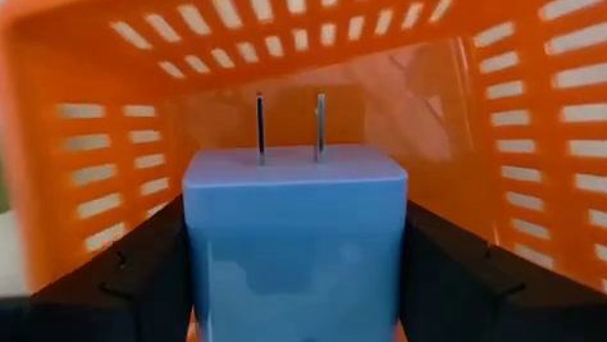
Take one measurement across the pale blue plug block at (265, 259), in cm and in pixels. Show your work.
Actual size ~ 4.1 cm
Endpoints: (192, 259), (398, 259)
Size in pixels = 398 - 192 = 206 px
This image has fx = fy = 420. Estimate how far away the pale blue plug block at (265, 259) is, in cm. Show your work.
Distance = focal length * actual size / size in pixels = 420 * 4.1 / 206 = 8.4 cm
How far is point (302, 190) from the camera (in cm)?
7.7
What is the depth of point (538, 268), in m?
0.064
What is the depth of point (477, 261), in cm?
6.7
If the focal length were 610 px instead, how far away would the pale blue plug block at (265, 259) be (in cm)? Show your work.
Distance = focal length * actual size / size in pixels = 610 * 4.1 / 206 = 12.1 cm
